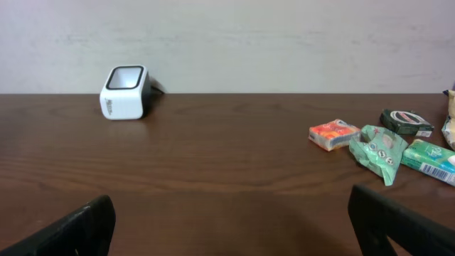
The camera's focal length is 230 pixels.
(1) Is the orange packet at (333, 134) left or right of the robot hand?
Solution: right
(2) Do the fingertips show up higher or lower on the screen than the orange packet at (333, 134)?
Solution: lower
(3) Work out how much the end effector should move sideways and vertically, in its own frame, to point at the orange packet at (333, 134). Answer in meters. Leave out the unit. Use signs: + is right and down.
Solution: 0.181, 0.102
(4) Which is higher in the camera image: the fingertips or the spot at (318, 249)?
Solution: the fingertips
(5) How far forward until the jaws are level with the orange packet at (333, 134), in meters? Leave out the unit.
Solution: 0.280
